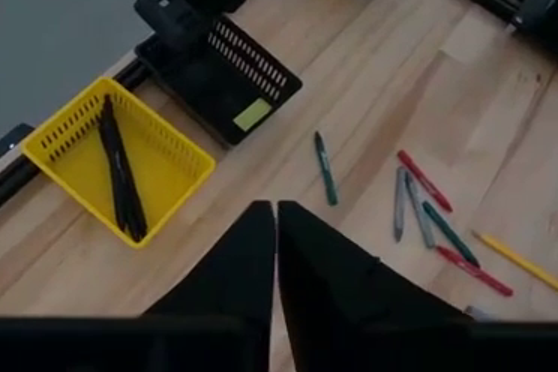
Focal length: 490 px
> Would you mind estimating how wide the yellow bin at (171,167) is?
15.1 cm
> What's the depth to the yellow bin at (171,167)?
51.4 cm
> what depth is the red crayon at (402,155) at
56.2 cm
